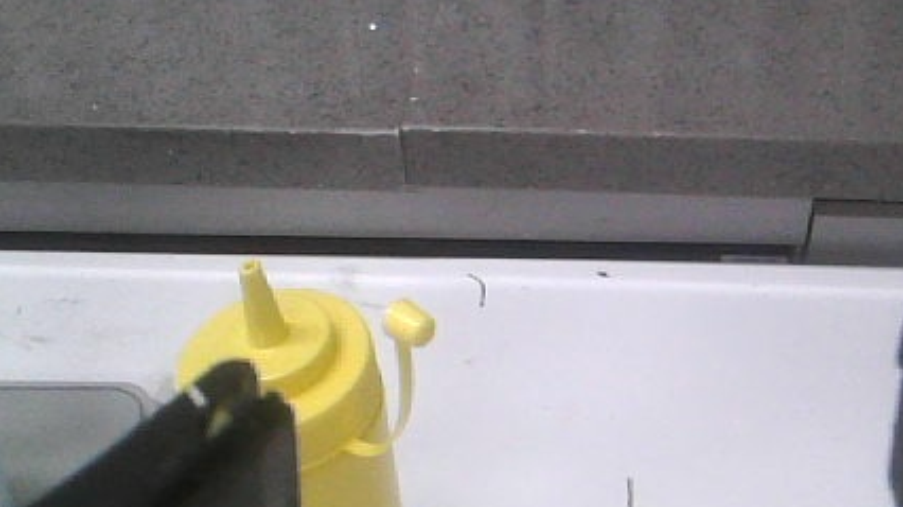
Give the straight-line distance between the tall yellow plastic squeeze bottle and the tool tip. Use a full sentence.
The gap from the gripper tips to the tall yellow plastic squeeze bottle is around 220 mm.
